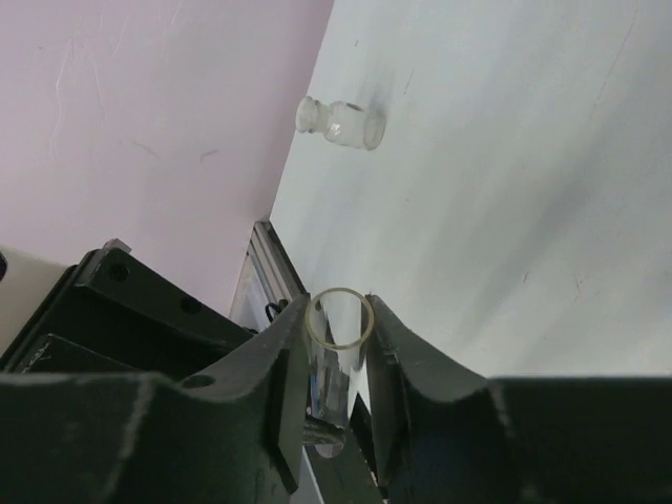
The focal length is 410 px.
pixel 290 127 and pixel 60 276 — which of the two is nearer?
pixel 60 276

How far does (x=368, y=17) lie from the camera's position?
50.2 centimetres

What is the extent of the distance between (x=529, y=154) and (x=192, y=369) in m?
0.269

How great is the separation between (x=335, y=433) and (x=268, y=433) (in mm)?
139

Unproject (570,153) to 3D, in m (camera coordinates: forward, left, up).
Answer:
(0.275, -0.155, 0.068)

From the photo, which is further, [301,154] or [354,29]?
[301,154]

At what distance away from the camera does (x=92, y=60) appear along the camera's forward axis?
551 millimetres

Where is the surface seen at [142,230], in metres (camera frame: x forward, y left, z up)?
(0.710, 0.345, 0.042)

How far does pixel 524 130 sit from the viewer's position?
0.306m

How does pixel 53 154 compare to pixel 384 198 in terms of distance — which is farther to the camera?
pixel 53 154

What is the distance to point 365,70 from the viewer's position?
0.501m

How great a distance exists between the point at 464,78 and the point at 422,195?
111 mm

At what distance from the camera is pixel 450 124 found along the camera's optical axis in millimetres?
374

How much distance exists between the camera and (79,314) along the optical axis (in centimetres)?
16.5

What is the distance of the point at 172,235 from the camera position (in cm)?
73.8

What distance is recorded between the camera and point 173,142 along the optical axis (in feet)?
2.129

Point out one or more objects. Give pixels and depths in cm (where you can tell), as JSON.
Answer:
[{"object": "tube", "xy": [336, 374]}, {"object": "flask", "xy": [341, 121], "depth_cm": 43.6}]

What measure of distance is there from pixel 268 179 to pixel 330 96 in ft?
0.729
